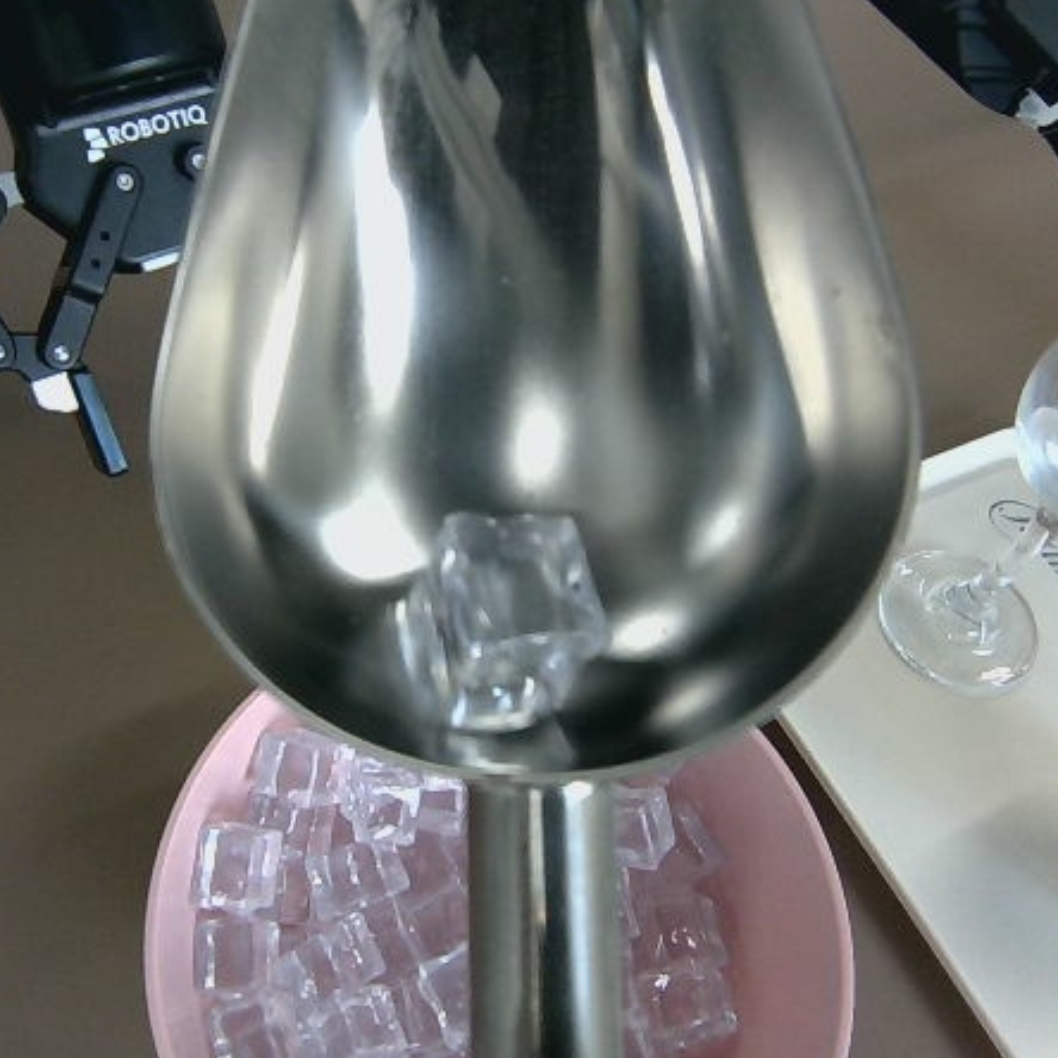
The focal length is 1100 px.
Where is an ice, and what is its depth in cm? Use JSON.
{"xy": [234, 866], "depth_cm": 33.2}
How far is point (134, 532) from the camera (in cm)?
48.1
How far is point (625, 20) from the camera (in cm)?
16.5
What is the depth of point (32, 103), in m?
0.317
